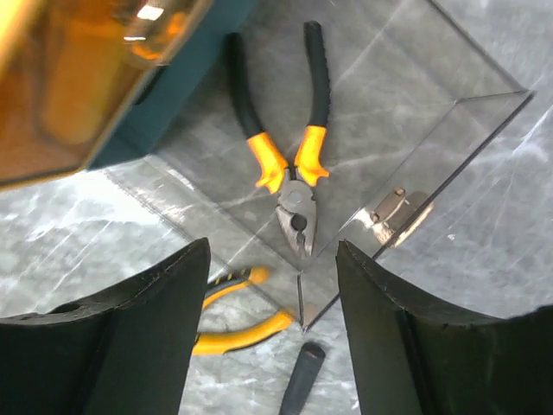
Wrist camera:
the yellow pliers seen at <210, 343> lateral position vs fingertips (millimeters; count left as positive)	+48
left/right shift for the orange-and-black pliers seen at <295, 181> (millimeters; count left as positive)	-12
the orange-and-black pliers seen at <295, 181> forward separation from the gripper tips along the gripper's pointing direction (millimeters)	68
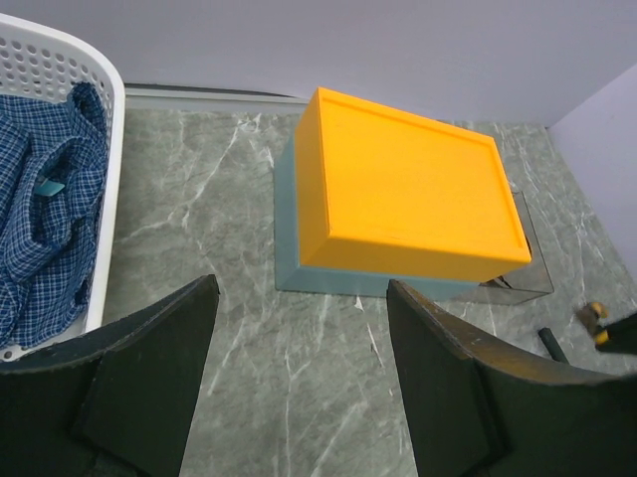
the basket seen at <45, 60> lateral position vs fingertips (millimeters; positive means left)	+261
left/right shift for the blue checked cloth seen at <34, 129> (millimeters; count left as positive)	+284
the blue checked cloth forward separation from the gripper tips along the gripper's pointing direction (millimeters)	250
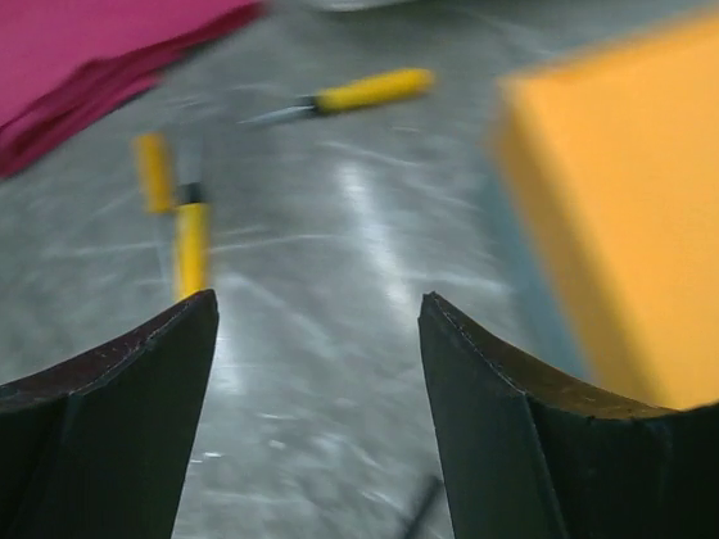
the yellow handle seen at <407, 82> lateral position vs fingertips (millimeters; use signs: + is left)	-63
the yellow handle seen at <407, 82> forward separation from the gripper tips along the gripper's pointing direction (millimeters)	278
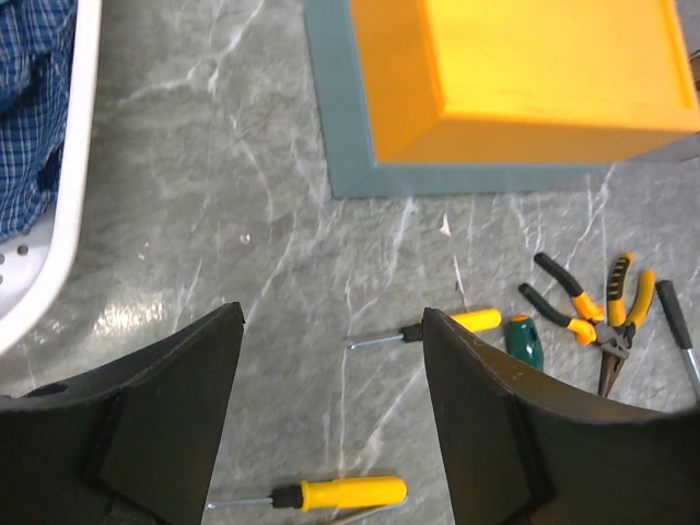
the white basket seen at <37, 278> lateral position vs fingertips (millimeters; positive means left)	+126
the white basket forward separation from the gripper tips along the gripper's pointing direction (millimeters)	27
